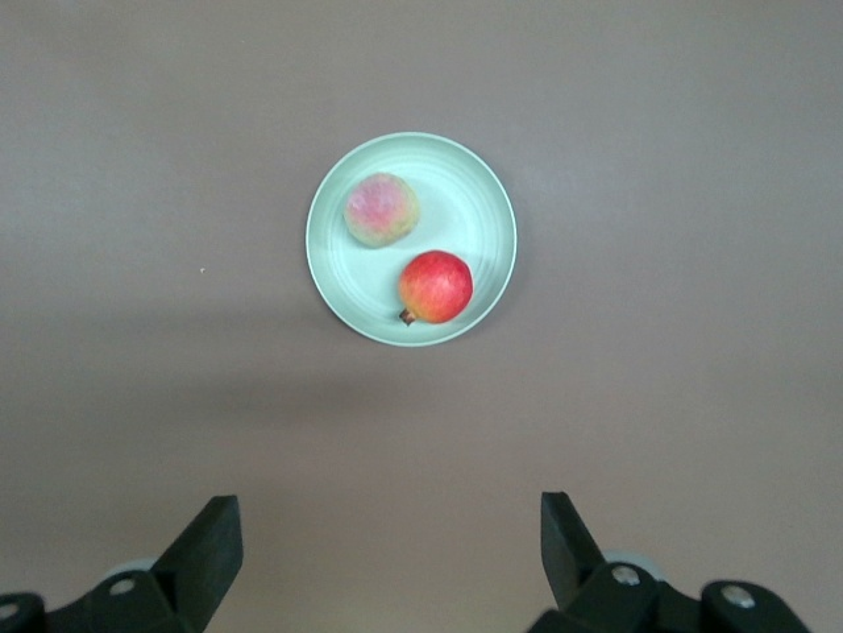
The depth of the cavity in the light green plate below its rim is 1.7 centimeters.
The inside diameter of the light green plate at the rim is 21.1 centimeters.
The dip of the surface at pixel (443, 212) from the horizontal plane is 1 degree.
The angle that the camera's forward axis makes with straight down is 8 degrees.
